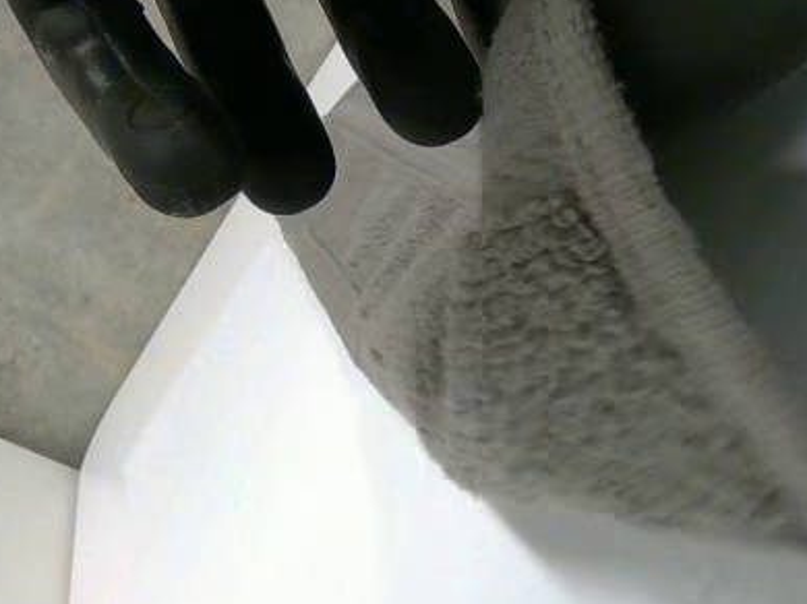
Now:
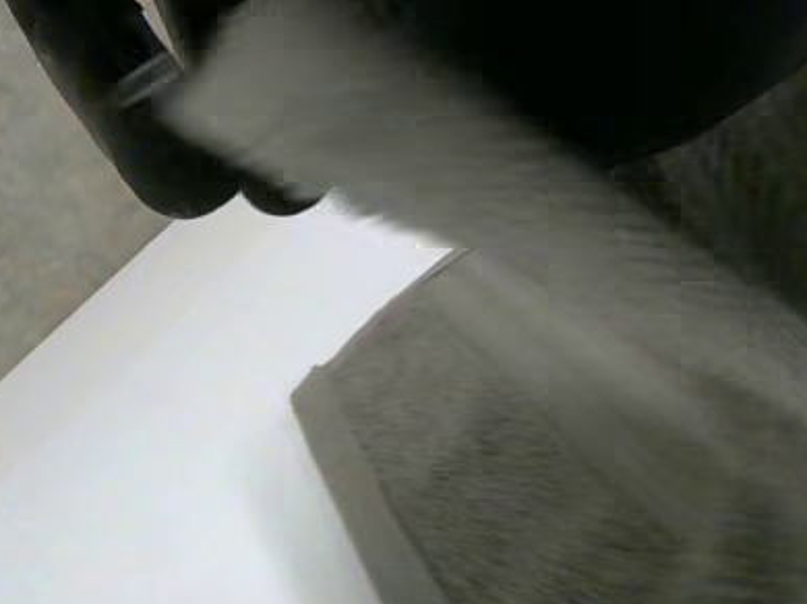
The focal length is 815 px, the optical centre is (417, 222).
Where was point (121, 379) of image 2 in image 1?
[252, 276]
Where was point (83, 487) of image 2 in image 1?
[233, 370]
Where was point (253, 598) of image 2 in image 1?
[374, 407]
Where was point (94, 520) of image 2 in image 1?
[244, 393]
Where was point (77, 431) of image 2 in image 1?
[224, 329]
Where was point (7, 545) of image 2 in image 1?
[183, 437]
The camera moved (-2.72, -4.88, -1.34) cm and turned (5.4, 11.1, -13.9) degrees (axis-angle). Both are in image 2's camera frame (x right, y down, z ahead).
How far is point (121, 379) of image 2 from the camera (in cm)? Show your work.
Match in image 1: (252, 276)
Lens distortion: small
With the camera's turn undone = (252, 276) rotated by (-5.4, -11.1, 13.9) degrees = (59, 295)
Disparity in y = 295 - 379 = -84 px
Pixels from centre = 295 - 222 = 73 px
Depth = (focal length * move down - pixels from centre * move ahead) / disparity = (815 * (-4.88) - 73 * (-1.34)) / (-84) = (-3977.2 - (-97.82)) / (-84) = -3879.38 / (-84) = 46.2 cm
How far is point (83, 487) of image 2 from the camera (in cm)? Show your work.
Match in image 1: (233, 370)
Lens distortion: small
With the camera's turn undone = (233, 370) rotated by (-5.4, -11.1, 13.9) degrees = (9, 390)
Disparity in y = 390 - 487 = -97 px
Pixels from centre = 390 - 222 = 168 px
Depth = (focal length * move down - pixels from centre * move ahead) / disparity = (815 * (-4.88) - 168 * (-1.34)) / (-97) = (-3977.2 - (-225.12)) / (-97) = -3752.08 / (-97) = 38.7 cm
